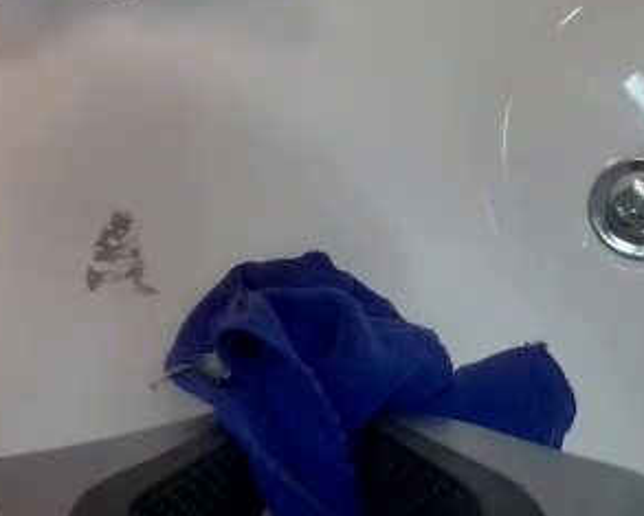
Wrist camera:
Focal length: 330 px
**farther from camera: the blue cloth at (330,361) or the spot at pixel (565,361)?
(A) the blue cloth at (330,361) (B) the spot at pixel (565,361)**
B

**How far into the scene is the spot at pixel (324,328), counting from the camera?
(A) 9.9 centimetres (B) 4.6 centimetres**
A

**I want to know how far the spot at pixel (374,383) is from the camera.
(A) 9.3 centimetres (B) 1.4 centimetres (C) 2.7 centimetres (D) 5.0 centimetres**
A

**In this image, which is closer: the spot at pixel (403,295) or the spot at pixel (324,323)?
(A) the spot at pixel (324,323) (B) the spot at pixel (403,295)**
A

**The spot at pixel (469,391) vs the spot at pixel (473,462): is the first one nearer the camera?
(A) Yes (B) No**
B

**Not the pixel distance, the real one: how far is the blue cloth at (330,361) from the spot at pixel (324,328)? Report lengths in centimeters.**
1.0 centimetres

